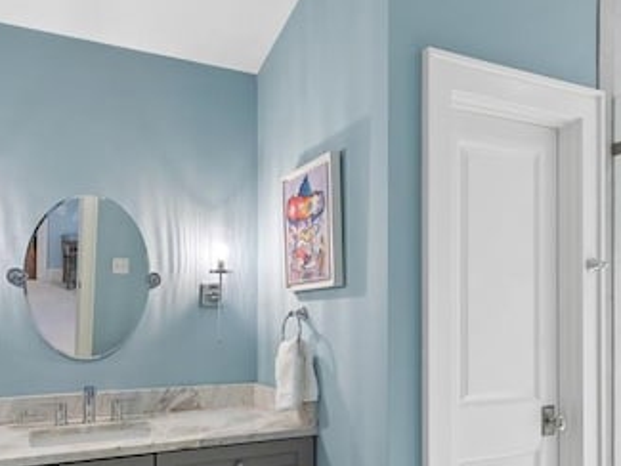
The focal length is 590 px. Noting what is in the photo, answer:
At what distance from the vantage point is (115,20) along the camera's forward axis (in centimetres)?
245

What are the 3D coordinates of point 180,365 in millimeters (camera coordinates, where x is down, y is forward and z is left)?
(604, 2581, 591)

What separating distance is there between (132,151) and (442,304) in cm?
150

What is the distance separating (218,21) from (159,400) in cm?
164

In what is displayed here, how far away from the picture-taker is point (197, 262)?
2.68 metres

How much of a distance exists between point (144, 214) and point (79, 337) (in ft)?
1.98

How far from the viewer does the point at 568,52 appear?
230 centimetres

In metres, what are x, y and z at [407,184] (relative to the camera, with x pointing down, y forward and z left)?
(-0.15, 1.93, -0.30)

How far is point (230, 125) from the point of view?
2.81 metres

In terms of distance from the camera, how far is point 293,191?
7.91ft

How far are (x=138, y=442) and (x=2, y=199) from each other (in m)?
1.14

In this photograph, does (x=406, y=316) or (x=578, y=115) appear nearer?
(x=406, y=316)

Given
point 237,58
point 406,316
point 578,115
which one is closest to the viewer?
point 406,316

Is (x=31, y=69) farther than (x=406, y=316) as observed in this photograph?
Yes

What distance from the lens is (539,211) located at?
88.4 inches

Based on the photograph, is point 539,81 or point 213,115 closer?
point 539,81

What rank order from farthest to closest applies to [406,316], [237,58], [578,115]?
[237,58] → [578,115] → [406,316]

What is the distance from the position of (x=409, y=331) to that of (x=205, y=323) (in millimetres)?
1127

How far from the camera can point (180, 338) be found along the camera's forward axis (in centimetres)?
260

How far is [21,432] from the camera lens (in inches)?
80.8

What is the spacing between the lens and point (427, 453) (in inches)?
72.4

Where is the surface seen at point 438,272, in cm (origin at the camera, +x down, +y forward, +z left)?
(13, 191, -40)

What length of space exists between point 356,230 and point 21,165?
4.54 feet
